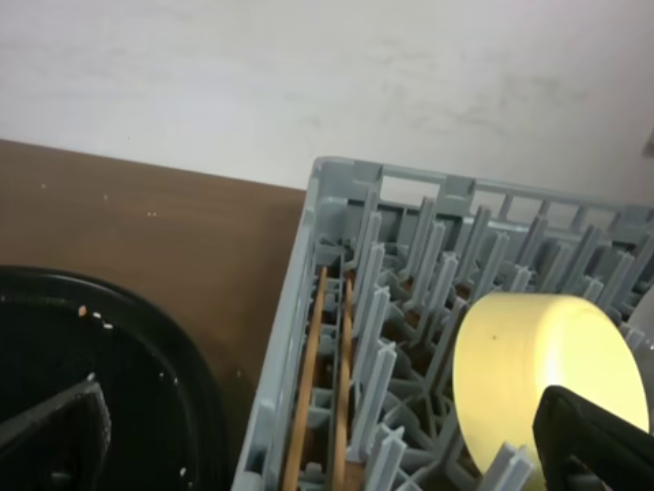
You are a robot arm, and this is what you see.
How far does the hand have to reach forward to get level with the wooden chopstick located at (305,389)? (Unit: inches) around 6.1 inches
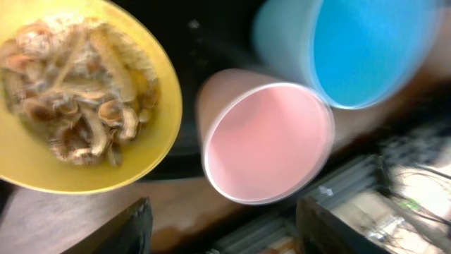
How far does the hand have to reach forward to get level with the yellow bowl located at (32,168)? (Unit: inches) around 2.0 inches
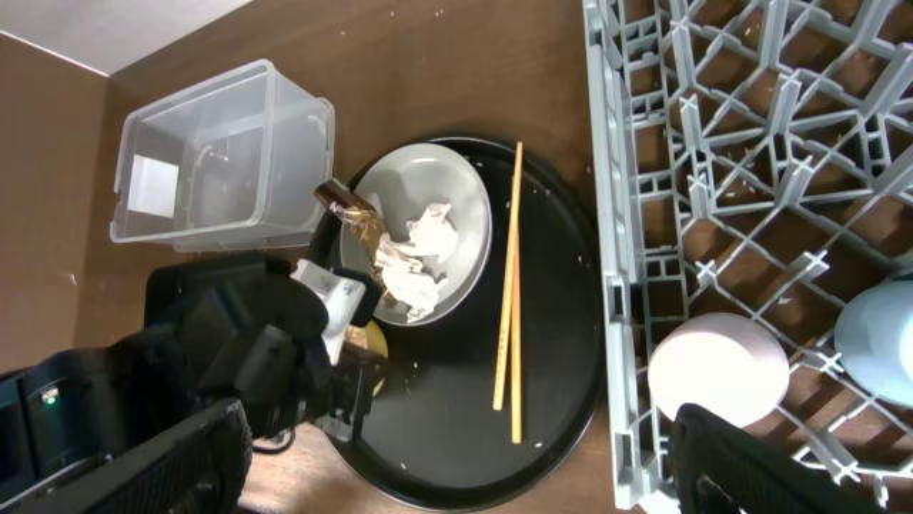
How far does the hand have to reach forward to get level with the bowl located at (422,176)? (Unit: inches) around 16.2 inches
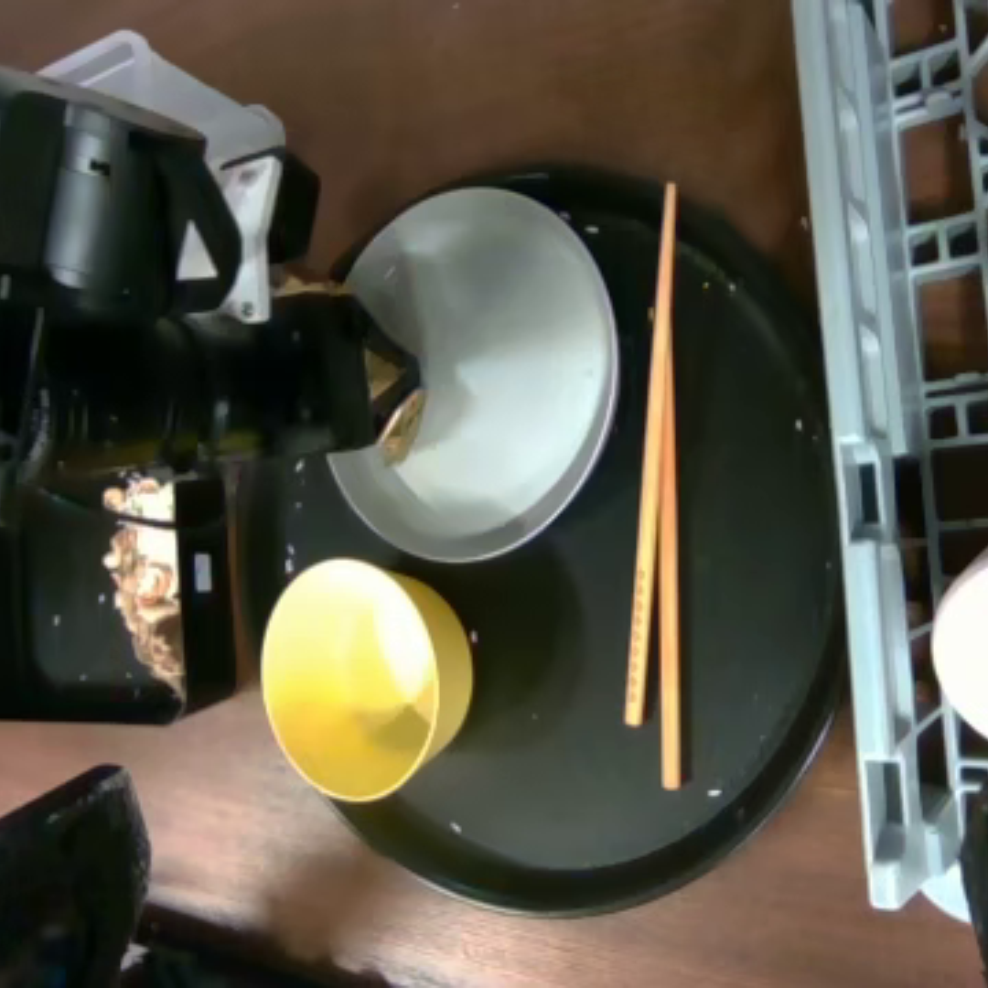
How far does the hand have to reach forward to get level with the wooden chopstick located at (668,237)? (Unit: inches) around 12.8 inches
